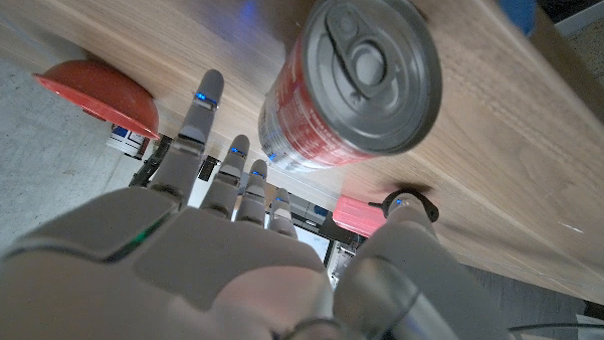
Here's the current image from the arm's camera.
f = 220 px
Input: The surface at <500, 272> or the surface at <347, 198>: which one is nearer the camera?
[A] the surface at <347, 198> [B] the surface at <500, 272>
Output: [A]
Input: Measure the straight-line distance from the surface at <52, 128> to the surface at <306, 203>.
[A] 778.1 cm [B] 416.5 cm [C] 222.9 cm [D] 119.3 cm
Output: [C]
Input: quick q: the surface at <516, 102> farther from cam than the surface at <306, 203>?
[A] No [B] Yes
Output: [A]
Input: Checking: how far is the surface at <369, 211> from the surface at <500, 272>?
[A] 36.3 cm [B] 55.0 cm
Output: [B]
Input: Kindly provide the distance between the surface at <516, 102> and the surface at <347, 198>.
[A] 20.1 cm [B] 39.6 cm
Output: [B]
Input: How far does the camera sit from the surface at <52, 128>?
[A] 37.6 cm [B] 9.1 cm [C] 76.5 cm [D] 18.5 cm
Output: [C]
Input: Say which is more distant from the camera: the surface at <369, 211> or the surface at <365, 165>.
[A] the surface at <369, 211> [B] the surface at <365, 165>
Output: [A]
